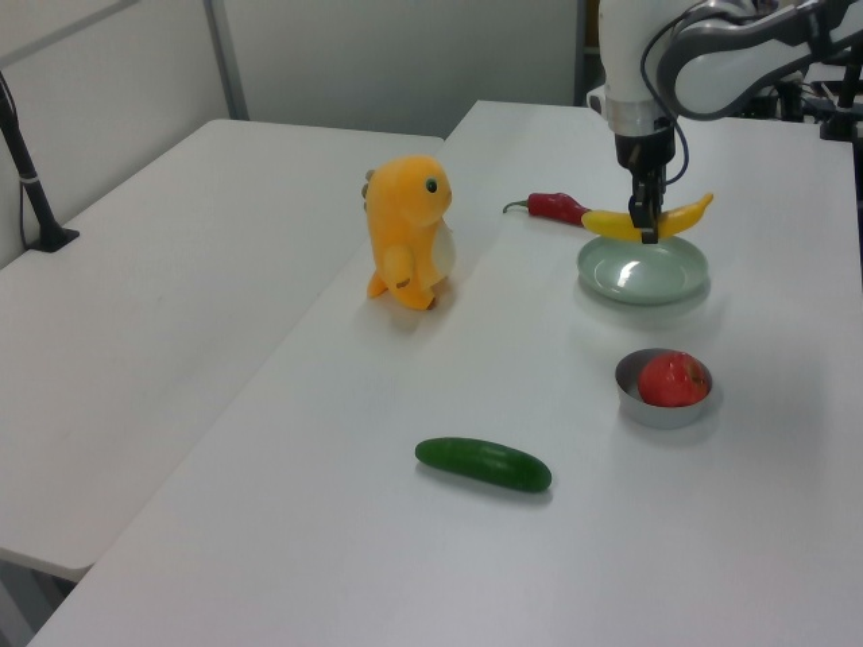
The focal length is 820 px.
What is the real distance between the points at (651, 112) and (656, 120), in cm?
1.3
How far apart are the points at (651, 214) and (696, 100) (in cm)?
22.9
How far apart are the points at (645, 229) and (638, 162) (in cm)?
11.4
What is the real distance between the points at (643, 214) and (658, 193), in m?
0.039
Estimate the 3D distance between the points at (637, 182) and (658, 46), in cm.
18.5
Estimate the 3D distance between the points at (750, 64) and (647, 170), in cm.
22.9
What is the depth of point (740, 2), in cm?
92.7
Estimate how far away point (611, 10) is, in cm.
93.9
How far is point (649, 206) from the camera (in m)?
1.068
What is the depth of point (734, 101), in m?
0.879
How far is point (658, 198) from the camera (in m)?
1.101
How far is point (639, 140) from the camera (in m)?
1.062
